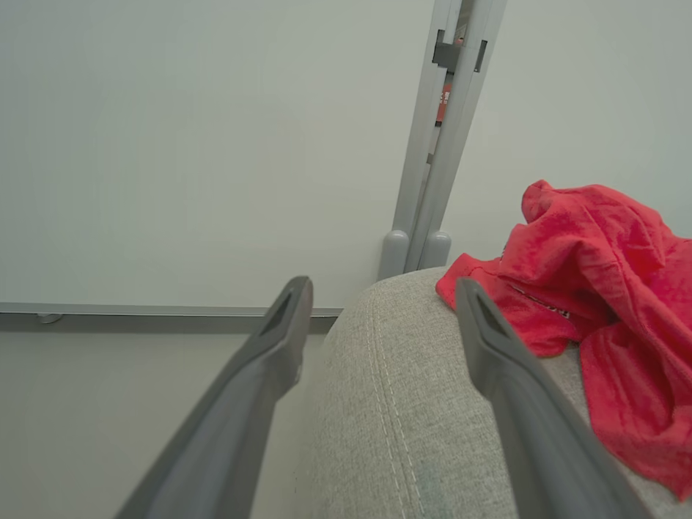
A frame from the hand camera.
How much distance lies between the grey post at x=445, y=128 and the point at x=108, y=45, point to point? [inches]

14.6 in.

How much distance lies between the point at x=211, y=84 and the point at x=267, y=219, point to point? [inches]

6.5 in.

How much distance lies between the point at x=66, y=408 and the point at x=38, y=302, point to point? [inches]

6.0 in.

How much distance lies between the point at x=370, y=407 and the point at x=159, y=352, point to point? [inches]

19.0 in.

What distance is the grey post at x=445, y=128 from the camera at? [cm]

42.7 cm.

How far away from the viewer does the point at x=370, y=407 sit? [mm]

194 mm.

